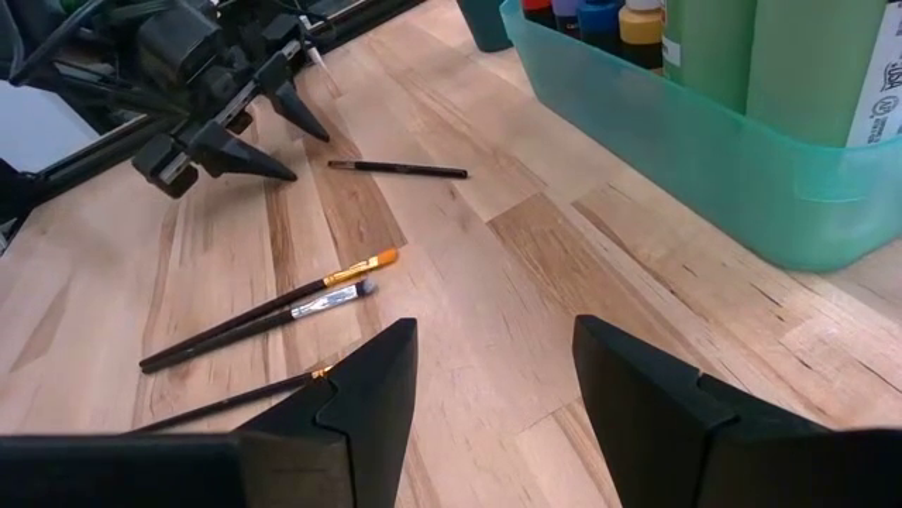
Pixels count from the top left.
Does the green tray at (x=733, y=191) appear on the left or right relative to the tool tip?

right

